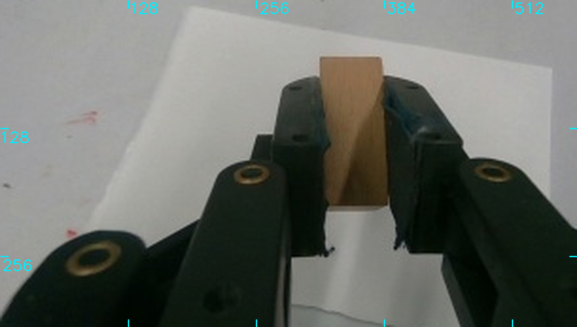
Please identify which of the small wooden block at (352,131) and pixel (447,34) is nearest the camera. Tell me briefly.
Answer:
Should be the small wooden block at (352,131).
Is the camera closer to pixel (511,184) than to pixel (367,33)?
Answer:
yes
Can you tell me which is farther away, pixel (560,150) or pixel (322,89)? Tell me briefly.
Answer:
Probably pixel (560,150).
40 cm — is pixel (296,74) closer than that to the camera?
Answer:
yes
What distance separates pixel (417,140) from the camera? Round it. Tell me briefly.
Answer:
Around 8 cm.
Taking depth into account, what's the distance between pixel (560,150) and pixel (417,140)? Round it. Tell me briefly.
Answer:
10 cm or so.
